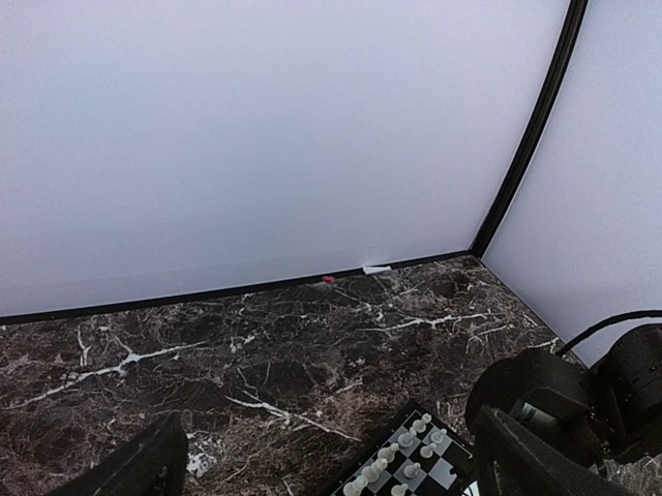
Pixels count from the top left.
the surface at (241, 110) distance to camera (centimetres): 41
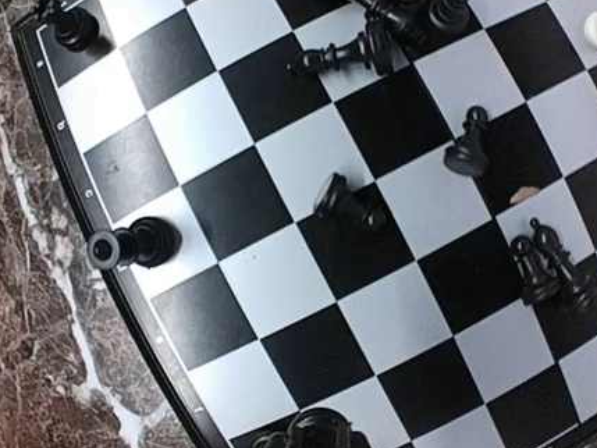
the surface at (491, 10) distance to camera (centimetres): 16
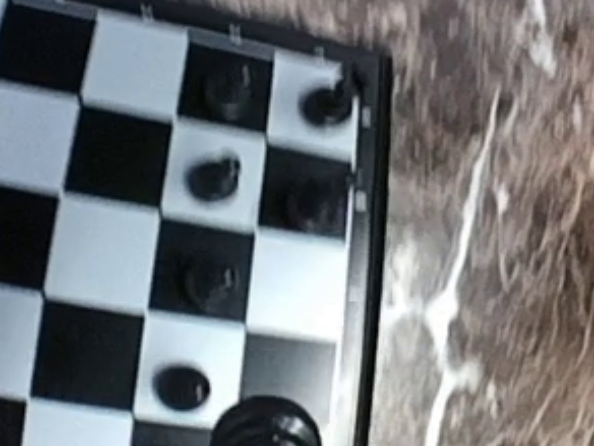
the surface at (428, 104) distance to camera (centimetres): 28
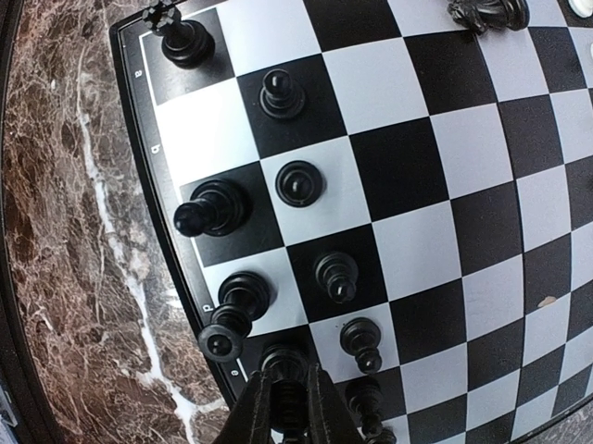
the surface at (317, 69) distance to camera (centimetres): 10
